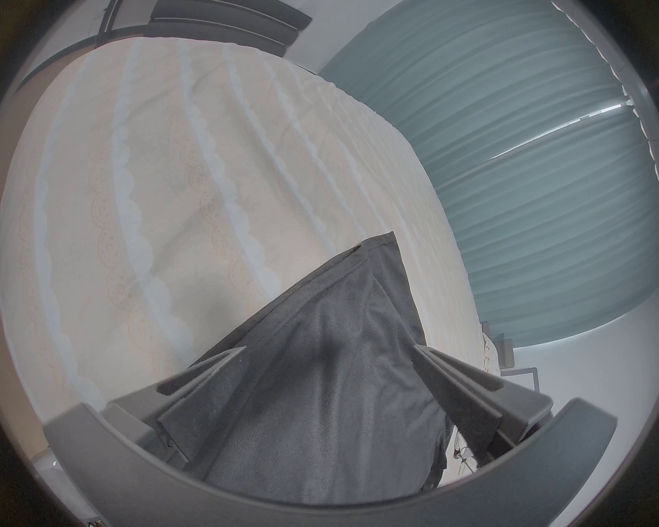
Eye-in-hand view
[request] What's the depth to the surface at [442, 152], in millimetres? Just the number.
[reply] 1063
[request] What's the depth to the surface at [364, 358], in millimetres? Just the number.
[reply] 176
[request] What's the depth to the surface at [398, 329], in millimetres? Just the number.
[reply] 222
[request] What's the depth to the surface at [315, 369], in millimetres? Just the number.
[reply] 133
